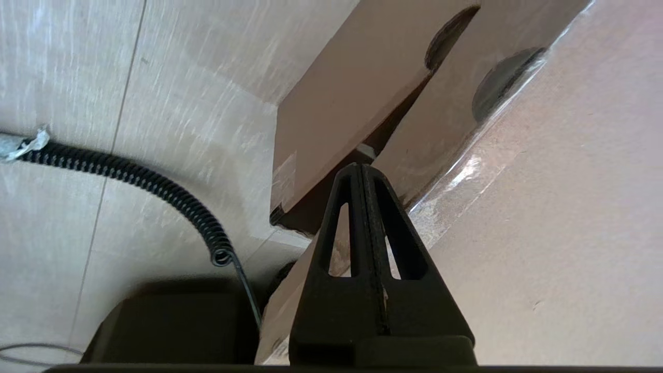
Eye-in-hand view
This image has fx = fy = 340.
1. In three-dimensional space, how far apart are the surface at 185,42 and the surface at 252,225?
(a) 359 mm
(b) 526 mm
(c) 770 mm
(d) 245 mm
d
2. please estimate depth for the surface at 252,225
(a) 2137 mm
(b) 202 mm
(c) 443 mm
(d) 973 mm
c
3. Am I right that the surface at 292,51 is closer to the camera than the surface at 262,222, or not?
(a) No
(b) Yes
b
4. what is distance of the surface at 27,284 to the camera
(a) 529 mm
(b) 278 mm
a
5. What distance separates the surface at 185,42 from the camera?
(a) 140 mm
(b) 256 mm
b
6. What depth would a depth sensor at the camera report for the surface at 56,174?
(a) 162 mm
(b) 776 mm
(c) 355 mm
c
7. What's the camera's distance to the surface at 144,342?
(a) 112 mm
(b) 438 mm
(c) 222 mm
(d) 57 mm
b
